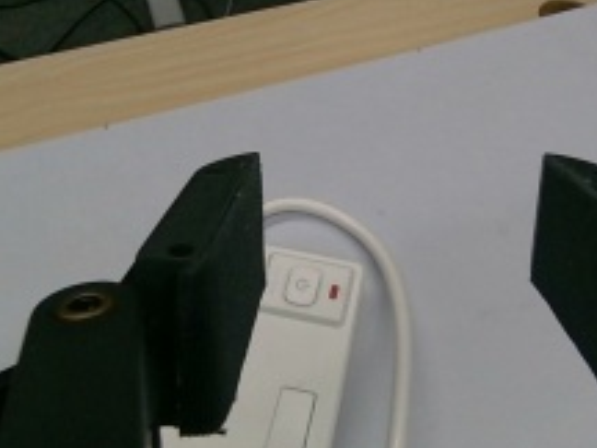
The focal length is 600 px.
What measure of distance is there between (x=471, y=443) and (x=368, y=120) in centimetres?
18.6

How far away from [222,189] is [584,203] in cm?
5.6

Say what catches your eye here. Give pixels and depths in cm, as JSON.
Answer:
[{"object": "white power strip", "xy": [294, 385], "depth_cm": 23.7}]

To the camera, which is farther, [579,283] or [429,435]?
[429,435]

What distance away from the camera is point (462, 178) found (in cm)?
32.2

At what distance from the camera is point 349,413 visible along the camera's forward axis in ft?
0.832

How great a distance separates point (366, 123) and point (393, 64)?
2.15 inches

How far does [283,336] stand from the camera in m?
0.248

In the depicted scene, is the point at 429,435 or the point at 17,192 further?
the point at 17,192

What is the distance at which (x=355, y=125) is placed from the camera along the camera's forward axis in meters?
0.345

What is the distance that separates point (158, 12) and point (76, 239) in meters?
1.318

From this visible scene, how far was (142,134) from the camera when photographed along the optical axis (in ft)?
1.134

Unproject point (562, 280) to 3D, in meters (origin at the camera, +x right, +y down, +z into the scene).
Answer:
(0.044, 0.009, 0.096)

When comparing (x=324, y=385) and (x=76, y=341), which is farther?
(x=324, y=385)

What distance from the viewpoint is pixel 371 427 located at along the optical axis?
0.250 metres

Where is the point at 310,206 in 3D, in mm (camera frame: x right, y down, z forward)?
(7, -9, 305)

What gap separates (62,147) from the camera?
0.340 m

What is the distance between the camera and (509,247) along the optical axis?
0.296m
